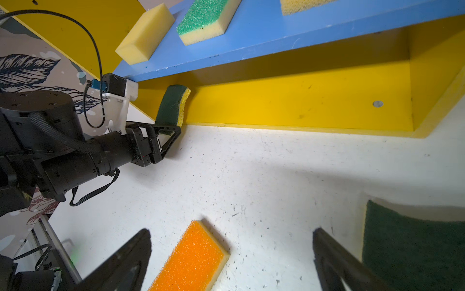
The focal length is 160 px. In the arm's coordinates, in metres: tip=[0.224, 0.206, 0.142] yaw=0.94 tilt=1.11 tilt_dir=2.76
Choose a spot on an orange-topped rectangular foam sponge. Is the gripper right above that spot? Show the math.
Orange-topped rectangular foam sponge: pixel (196, 262)
Spot straight below the gripper: (280, 247)
Error right in the picture ~ -0.107 m
Error up in the picture ~ -0.013 m
Picture right, in the arm's axes = (cos(yaw), sin(yaw)) = (cos(0.94), sin(0.94)) = (0.590, 0.808)
Picture up, in the arm's axes = (-sin(yaw), cos(yaw)) = (-0.808, 0.590)
Move = error right * picture right + error up * picture up = -0.107 * (0.590, 0.808) + (-0.013) * (-0.808, 0.590) = (-0.053, -0.094) m
Goal = tip + move = (0.224, 0.206) + (-0.053, -0.094) = (0.171, 0.112) m
Length of the move = sqrt((-0.053)**2 + (-0.094)**2) = 0.108 m
Lined up (within 0.02 m)? 0.108 >= 0.02, so no
